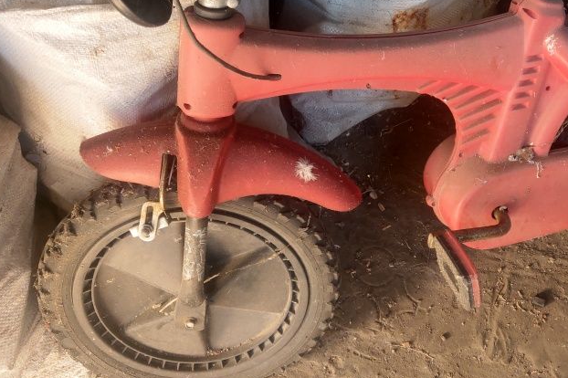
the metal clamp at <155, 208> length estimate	10cm
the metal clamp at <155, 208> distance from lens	104cm
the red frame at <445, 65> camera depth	104cm
